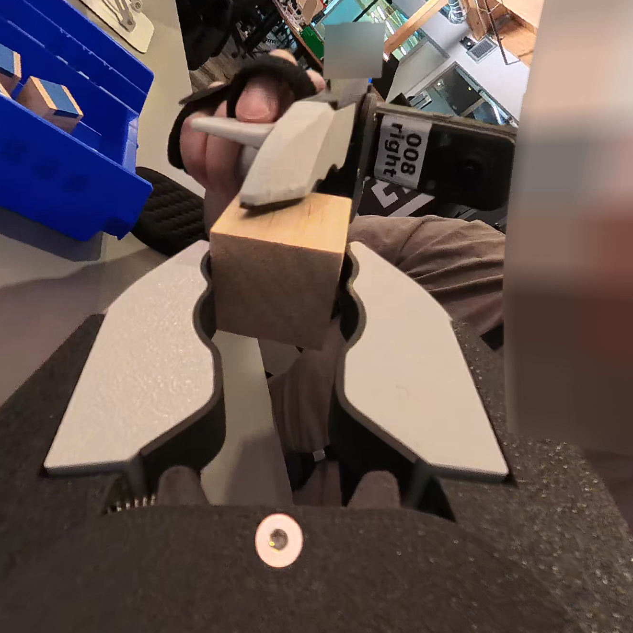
The 3D distance between the spot at pixel (314, 354) and the spot at pixel (13, 446) comes to 39.8 cm.
The estimated depth of the spot at pixel (13, 446) from the camera is 6.2 cm.
Of the spot at pixel (314, 354) and the spot at pixel (273, 489), the camera is closer to the spot at pixel (273, 489).
A string stretched from the spot at pixel (62, 51) to the spot at pixel (338, 184) would measure 37.6 cm.
Looking through the camera, the spot at pixel (438, 364) is about 8.6 cm away.
The camera is separated from the spot at pixel (62, 51) by 35.0 cm.
Taking depth into account, the spot at pixel (194, 39) and the spot at pixel (273, 489) are 207.7 cm apart.
